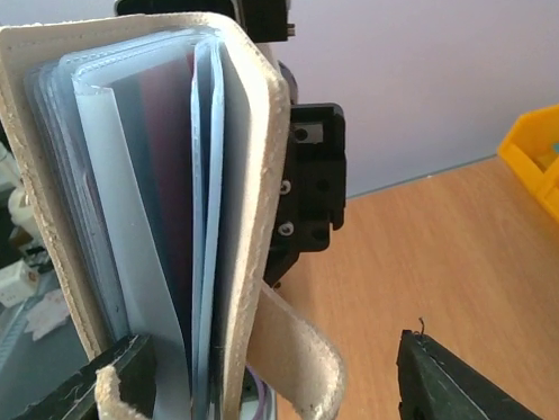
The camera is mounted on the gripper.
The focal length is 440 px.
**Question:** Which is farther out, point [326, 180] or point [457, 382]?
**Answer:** Point [326, 180]

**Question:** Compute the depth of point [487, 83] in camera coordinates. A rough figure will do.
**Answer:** 72 centimetres

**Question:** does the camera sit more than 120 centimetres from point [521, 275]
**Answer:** No

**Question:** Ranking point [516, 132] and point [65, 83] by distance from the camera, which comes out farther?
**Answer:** Point [516, 132]

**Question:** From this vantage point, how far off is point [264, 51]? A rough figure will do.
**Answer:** 17 centimetres

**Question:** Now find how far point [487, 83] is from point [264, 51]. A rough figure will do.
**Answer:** 66 centimetres

